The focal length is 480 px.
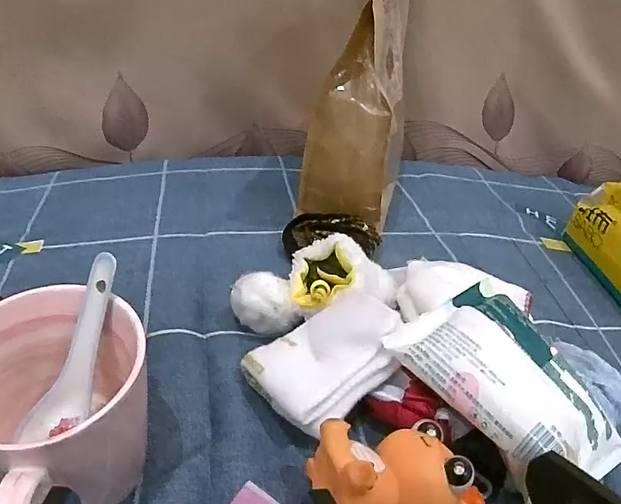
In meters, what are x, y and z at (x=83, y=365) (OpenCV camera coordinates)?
(-0.105, 0.051, 0.198)

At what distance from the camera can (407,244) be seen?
1.364 feet

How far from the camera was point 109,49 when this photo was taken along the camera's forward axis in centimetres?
44.0

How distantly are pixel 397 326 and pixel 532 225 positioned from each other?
0.321 m

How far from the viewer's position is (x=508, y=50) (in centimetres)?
51.5

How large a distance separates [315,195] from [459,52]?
285 millimetres

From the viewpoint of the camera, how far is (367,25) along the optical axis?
31.4 centimetres

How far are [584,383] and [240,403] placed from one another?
0.686 ft

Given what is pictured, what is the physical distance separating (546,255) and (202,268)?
336 mm

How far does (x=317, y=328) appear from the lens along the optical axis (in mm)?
259

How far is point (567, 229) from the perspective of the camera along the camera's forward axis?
1.556ft

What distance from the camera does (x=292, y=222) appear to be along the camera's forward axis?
1.275 feet

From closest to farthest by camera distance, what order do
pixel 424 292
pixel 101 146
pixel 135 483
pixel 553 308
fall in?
pixel 135 483
pixel 424 292
pixel 553 308
pixel 101 146

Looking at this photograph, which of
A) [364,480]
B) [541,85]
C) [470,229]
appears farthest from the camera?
[541,85]

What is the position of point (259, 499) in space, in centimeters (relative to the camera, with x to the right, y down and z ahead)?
(-2.0, 11.4, 19.9)

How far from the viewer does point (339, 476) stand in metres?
0.176

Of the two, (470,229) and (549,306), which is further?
(470,229)

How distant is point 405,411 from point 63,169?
46.1 centimetres

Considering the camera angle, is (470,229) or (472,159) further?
(472,159)

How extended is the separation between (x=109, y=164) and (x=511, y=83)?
50.0 centimetres

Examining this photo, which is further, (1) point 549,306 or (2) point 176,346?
(1) point 549,306

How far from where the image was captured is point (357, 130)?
0.368 meters

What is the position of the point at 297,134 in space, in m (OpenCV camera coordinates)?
(-0.010, -0.136, 0.542)
